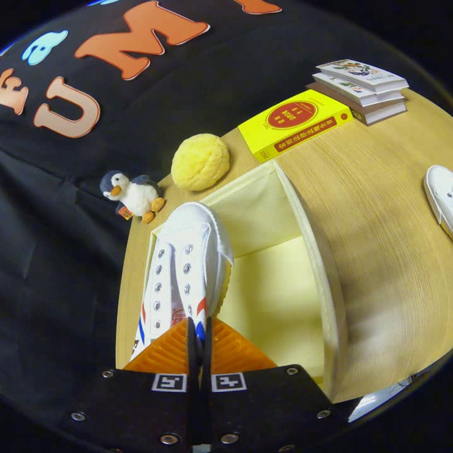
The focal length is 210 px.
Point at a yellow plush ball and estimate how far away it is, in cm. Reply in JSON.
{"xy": [201, 158], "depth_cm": 43.4}
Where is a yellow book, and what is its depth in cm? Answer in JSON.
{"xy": [305, 115], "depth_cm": 33.9}
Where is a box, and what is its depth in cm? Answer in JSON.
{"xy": [277, 309], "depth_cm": 25.3}
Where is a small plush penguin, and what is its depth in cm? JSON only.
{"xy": [134, 192], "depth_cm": 60.1}
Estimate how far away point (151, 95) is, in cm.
52.9
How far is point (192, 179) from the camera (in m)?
0.47
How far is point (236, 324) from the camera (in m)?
0.28
